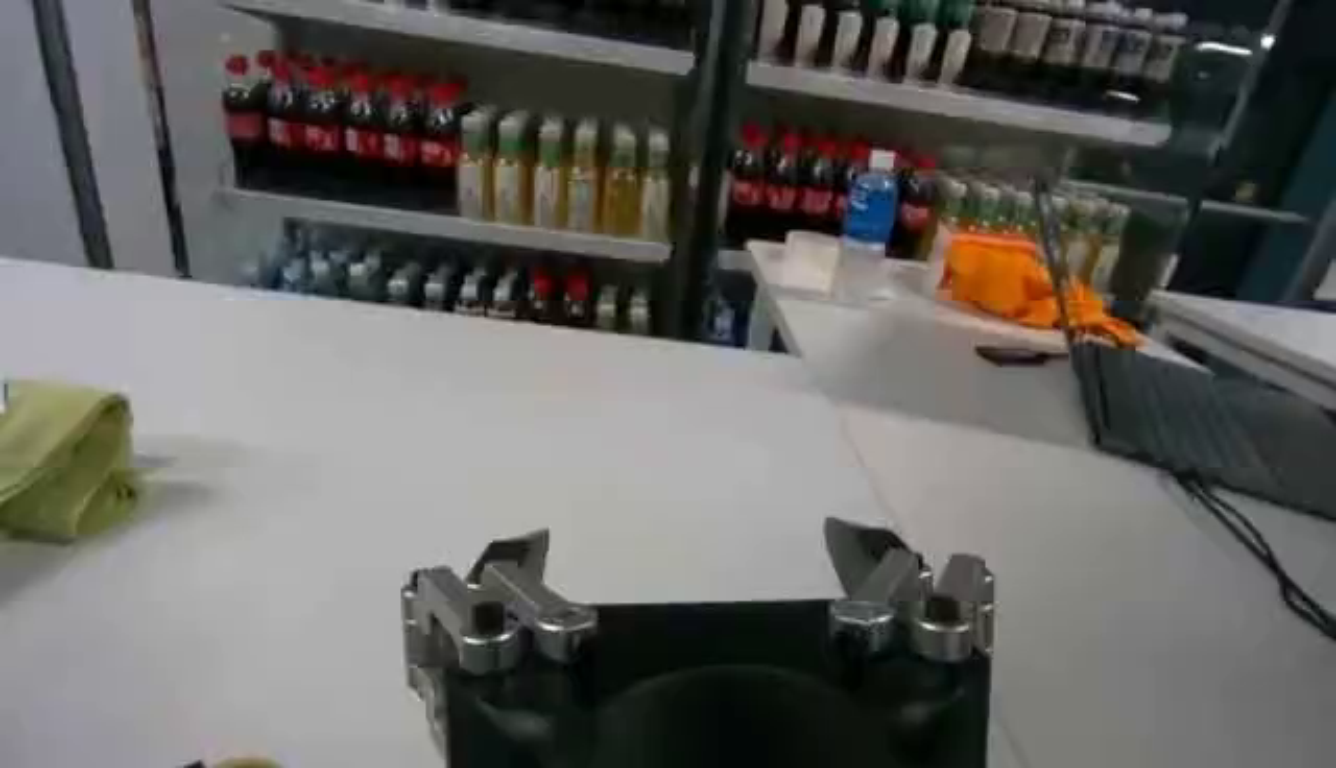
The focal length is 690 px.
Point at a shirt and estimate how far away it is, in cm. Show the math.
Location: (63, 460)
Edge pixels: (70, 385), (70, 539)
Size in the image = 539 - 385 = 154 px
Physical size ≈ 8.1 cm
Depth = focal length · physical size / size in the image = 690 · 8.1 / 154 = 36.3 cm
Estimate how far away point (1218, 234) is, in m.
2.46
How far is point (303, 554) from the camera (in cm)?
36.4
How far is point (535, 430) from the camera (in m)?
0.52
